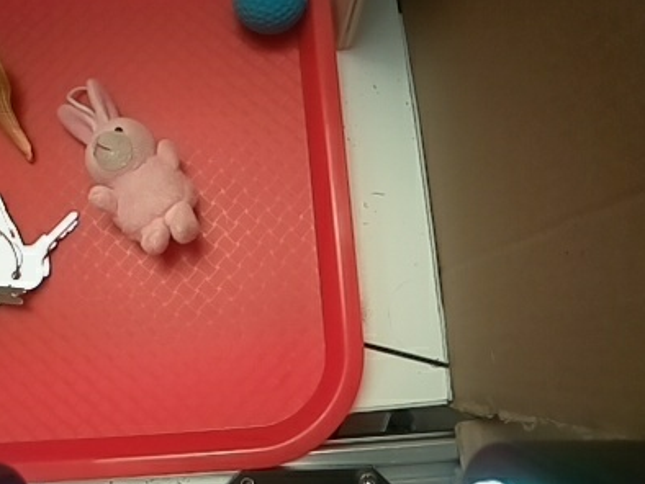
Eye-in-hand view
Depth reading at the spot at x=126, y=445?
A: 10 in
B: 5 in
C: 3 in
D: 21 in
A
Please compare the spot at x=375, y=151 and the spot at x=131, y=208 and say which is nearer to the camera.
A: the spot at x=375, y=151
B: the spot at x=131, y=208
B
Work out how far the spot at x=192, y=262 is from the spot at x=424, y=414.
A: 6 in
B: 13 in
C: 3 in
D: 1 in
A
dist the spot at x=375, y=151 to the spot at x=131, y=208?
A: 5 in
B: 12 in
A
